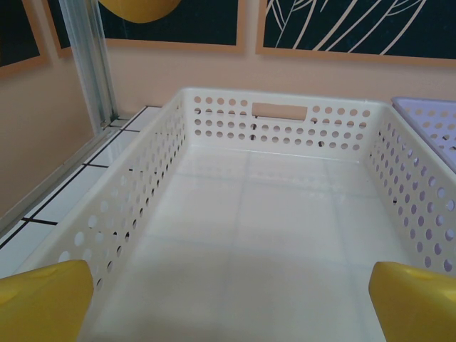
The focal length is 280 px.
<question>Which vertical line of a 3x3 composition grid lies closer to the white basket at (349, 131): left or right?</question>
<answer>right</answer>
<question>To find the purple basket at (431, 117) in a copy of this photo flipped top-to-bottom, should you look on the left or right?</question>
<answer>right</answer>
